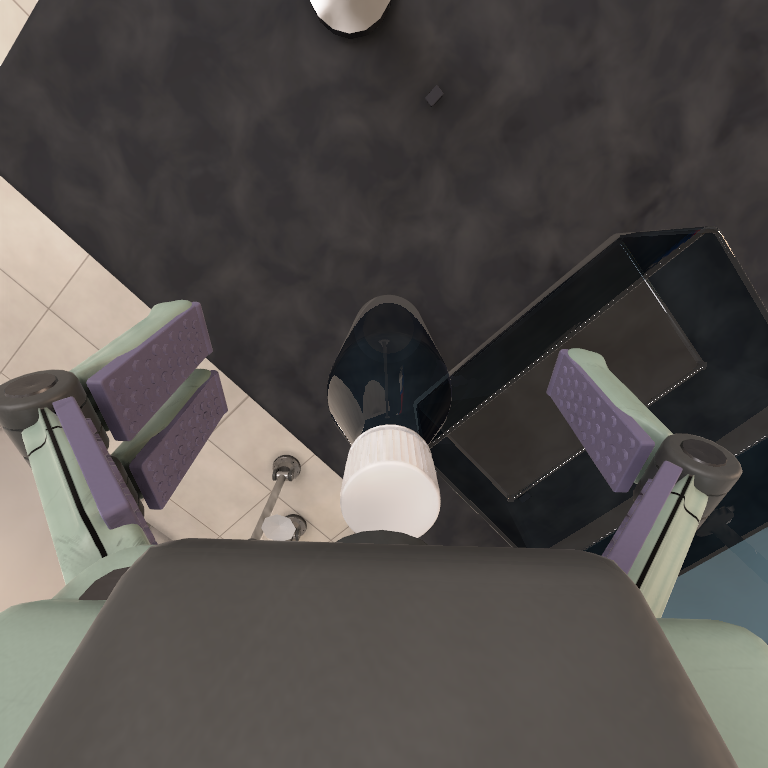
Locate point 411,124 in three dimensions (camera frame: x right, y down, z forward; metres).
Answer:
(0.024, -0.224, 0.319)

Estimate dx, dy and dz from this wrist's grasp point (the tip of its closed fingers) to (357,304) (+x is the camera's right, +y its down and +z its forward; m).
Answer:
(-0.027, -0.073, 0.238)

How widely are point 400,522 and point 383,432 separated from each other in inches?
1.17

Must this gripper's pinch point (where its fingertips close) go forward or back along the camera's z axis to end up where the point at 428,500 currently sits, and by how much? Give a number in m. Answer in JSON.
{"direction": "back", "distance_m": 0.018}

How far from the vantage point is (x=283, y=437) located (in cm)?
126.6

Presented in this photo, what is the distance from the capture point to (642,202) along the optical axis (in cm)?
33.7

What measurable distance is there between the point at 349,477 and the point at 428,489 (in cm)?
2.5

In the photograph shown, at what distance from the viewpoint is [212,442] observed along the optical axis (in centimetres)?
127.5

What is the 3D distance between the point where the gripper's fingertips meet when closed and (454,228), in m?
0.263

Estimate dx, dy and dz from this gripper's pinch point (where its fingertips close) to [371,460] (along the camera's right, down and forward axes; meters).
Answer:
(-0.004, 0.030, -0.019)

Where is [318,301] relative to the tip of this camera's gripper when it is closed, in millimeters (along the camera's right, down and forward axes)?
(-66, -76, 238)

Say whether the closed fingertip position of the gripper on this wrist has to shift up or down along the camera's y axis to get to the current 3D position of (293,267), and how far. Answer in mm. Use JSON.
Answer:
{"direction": "up", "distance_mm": 107}

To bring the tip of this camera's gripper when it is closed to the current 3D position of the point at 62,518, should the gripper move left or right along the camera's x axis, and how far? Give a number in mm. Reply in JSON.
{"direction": "left", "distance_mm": 49}

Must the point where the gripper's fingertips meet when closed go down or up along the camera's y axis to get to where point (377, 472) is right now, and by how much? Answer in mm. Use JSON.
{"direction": "down", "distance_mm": 34}

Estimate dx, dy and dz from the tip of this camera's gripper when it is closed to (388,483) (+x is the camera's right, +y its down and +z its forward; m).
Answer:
(0.001, 0.037, -0.020)

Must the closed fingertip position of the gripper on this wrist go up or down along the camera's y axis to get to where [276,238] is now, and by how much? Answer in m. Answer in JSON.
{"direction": "up", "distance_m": 0.132}

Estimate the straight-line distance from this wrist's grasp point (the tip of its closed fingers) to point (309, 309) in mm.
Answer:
261

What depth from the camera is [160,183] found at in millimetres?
336

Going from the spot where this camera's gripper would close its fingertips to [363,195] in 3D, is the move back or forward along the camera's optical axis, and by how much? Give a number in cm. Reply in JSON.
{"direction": "forward", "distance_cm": 20.5}

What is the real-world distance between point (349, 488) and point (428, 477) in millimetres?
24
